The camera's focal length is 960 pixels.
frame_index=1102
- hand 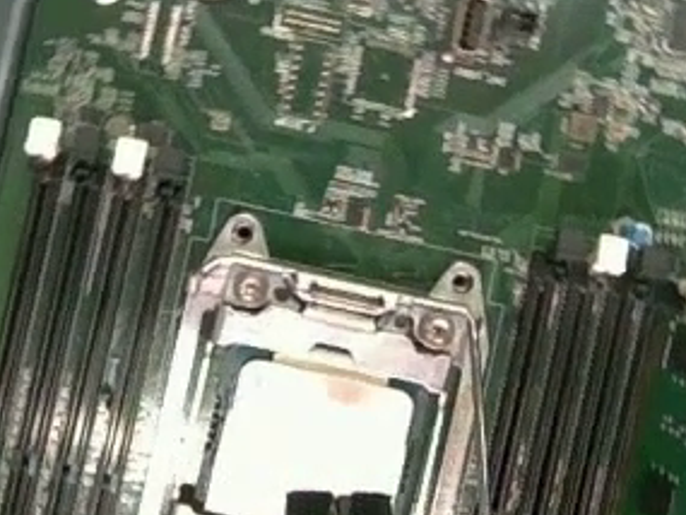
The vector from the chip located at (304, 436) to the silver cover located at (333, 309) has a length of 3.1 cm.
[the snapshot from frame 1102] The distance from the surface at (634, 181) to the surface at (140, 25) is 13.0 cm.
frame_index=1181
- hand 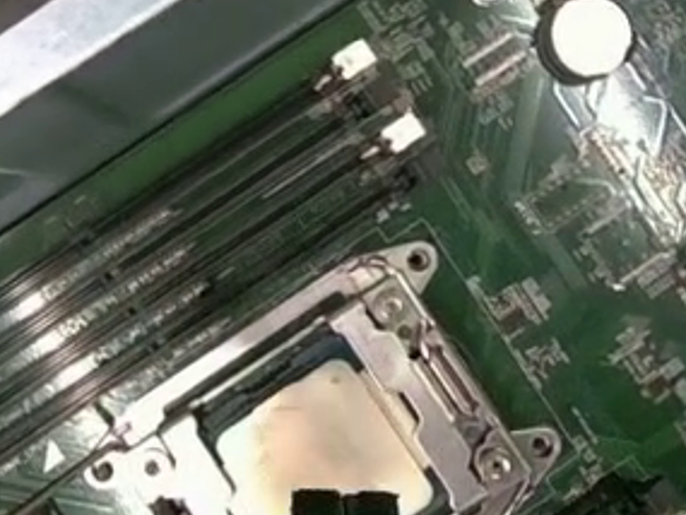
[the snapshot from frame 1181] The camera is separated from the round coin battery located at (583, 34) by 23.5 cm.
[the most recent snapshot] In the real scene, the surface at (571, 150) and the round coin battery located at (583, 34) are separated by 2.9 cm, point to point.
